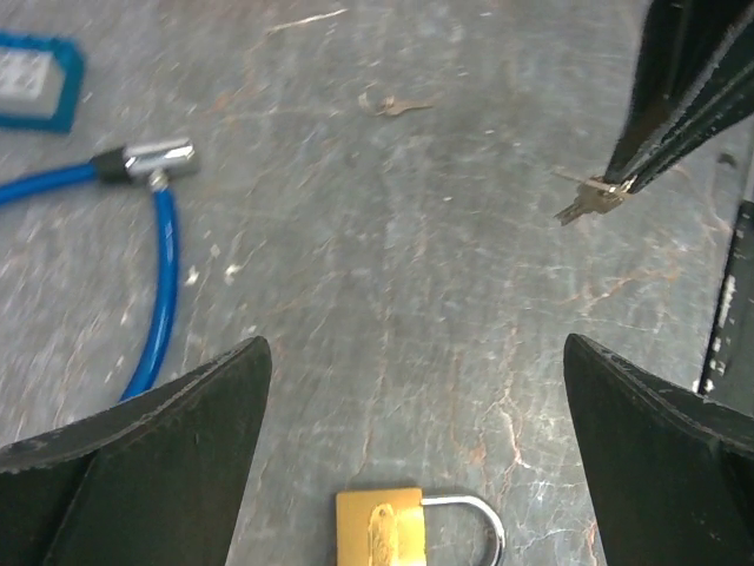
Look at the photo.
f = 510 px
Q1. How far away from the fingertips is the small key seen at 599,195 (mm)? Use a full sentence.
A1. The straight-line distance between the gripper tips and the small key seen at 599,195 is 118 millimetres.

Q2. What's the lateral misalignment of the padlock relative to the jaws (mm)? Use a full sentence.
A2. The horizontal offset in the image from the tool tip to the padlock is 21 millimetres to the left.

Q3. Depth estimate for the padlock, please. Answer in mm. Use a full sentence.
A3. Along the camera's viewing axis, the padlock is 288 millimetres out.

